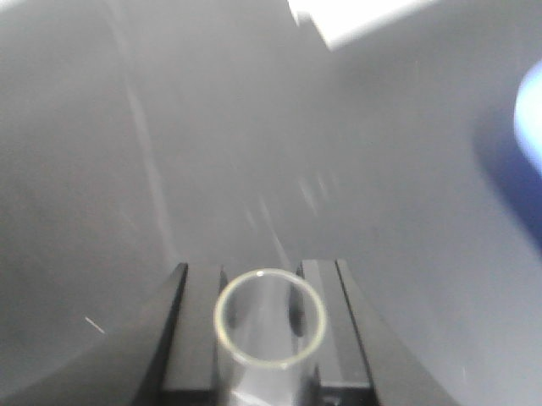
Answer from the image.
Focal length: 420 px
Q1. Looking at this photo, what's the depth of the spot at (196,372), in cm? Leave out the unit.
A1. 7.4

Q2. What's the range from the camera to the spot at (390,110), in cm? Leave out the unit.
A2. 29.7

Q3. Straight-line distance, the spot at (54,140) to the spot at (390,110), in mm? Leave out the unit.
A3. 291

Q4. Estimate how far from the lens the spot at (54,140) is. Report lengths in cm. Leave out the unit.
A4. 38.0

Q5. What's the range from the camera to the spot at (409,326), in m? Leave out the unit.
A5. 0.234

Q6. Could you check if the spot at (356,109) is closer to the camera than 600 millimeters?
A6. yep

